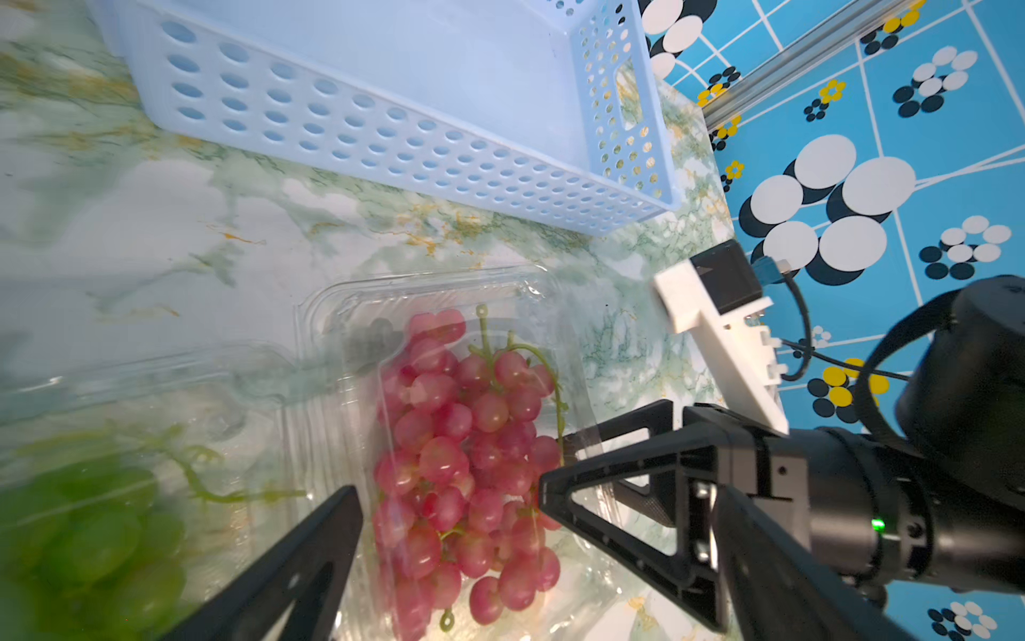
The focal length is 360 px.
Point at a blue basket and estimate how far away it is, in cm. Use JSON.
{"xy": [460, 101], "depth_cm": 28.9}
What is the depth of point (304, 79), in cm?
14.4
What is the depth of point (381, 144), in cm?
18.6
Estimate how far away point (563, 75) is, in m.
0.389
